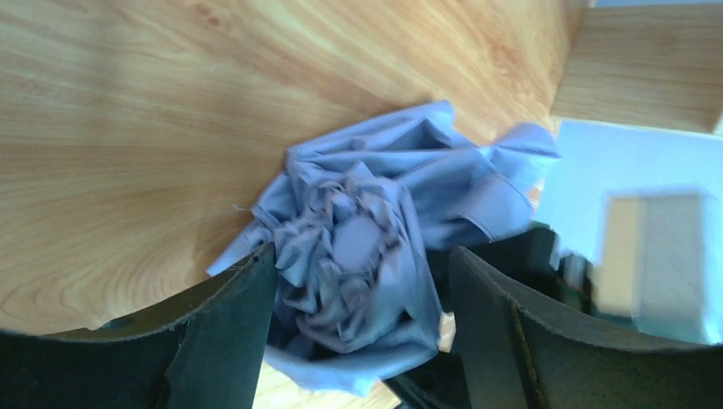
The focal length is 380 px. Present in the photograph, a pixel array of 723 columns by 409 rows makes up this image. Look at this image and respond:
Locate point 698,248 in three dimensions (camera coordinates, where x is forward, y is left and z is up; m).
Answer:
(0.087, -0.080, -0.010)

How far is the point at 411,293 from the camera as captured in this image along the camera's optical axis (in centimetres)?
14.4

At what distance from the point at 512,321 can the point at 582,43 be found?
677mm

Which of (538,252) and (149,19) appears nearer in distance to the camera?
(149,19)

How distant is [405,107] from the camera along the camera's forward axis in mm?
252

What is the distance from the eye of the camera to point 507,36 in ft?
1.212

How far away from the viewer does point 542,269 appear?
0.470 feet

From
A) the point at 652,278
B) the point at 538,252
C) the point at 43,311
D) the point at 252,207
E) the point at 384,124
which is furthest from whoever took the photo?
the point at 384,124

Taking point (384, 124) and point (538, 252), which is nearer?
point (538, 252)

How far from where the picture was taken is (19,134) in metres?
0.103

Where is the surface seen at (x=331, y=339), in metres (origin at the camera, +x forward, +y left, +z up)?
(0.144, 0.011, -0.052)

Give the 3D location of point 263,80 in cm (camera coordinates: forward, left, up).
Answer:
(16.0, 4.2, 5.2)

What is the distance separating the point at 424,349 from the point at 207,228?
0.101 meters

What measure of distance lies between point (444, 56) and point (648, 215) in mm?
213

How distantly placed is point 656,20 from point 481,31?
1.415 feet

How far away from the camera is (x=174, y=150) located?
13.7 cm

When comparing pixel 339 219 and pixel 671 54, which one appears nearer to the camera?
pixel 339 219

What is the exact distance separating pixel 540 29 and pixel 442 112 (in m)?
0.293

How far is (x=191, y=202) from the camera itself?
148 mm

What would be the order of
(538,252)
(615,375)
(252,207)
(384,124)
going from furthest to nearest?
(384,124) → (252,207) → (538,252) → (615,375)

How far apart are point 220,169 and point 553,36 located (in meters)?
0.521

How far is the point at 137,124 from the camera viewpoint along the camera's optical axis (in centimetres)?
12.6

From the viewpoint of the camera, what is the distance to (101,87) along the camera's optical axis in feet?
0.377
